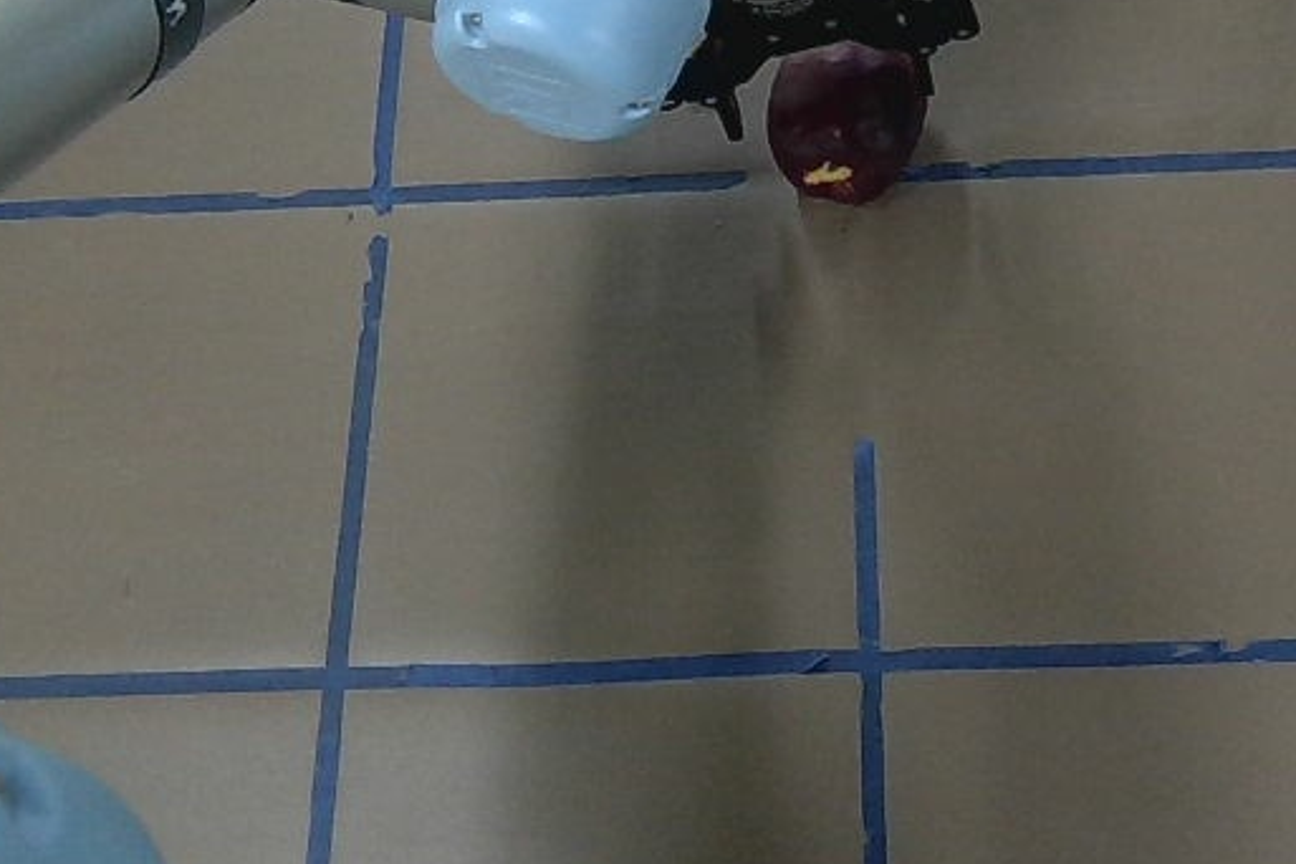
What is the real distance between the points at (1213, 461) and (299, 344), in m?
0.442
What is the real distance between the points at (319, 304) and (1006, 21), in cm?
37.5
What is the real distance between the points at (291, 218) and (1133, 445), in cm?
43.3
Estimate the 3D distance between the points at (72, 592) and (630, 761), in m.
0.275
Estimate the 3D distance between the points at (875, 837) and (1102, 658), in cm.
12.6
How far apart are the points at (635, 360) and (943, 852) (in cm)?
26.6
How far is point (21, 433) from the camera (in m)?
0.855
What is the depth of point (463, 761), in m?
0.776
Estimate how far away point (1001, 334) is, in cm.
84.3
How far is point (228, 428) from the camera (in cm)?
84.9
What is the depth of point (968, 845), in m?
0.750
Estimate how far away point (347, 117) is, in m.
0.915
